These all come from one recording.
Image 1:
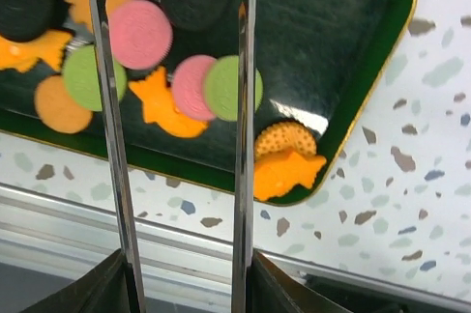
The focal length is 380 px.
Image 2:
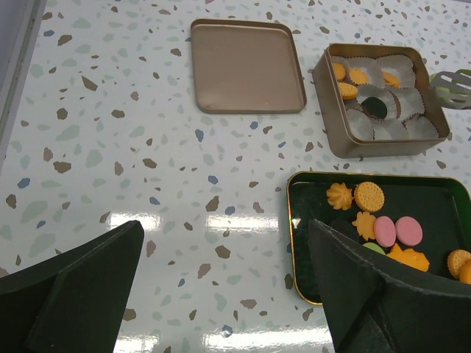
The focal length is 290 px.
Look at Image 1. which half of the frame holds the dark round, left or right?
Left
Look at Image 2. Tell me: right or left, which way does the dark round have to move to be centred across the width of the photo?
Left
